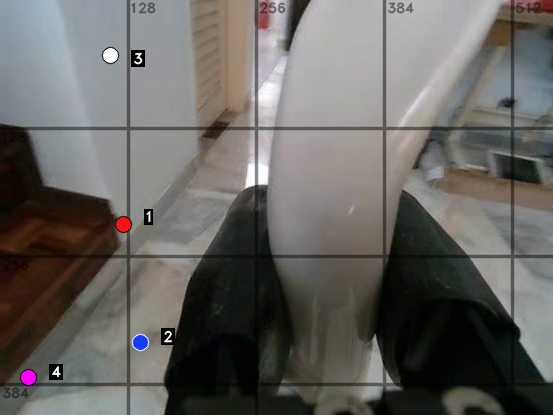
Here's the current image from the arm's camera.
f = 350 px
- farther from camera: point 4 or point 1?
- Point 1 is deeper.
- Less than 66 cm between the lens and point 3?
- no
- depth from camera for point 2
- Looks like 87.4 cm.
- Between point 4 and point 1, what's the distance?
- Looks like 40.9 cm.
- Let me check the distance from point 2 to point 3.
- approx 70.0 cm
